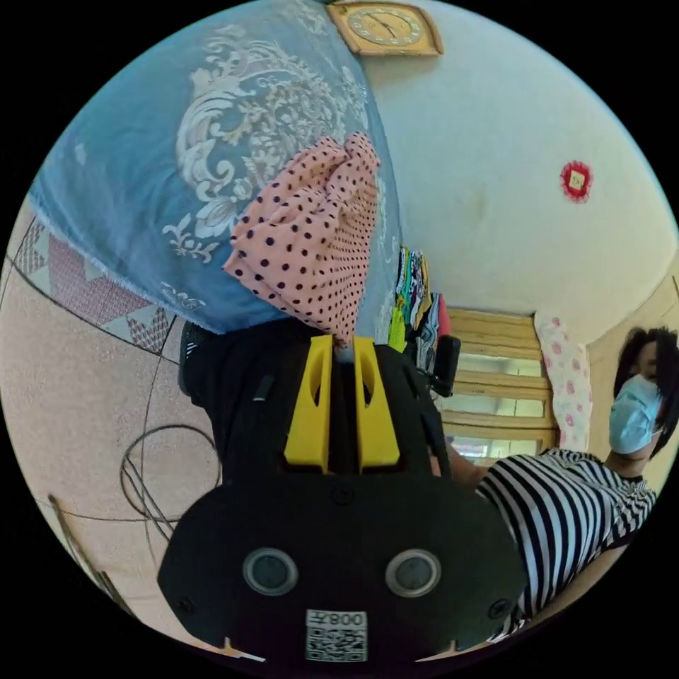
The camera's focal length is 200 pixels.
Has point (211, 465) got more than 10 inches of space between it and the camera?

Yes.

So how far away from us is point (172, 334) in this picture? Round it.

The distance from the camera to point (172, 334) is 19 inches.

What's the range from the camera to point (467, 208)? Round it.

The depth of point (467, 208) is 33 inches.

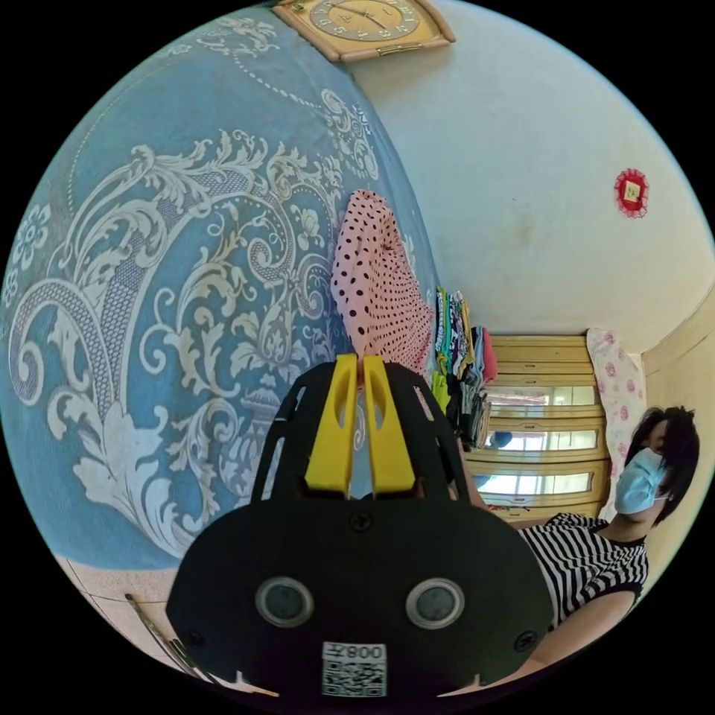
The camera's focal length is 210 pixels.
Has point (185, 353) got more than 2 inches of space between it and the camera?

Yes.

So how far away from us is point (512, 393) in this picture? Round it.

The distance from the camera to point (512, 393) is 59 inches.

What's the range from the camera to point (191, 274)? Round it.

The depth of point (191, 274) is 4 inches.

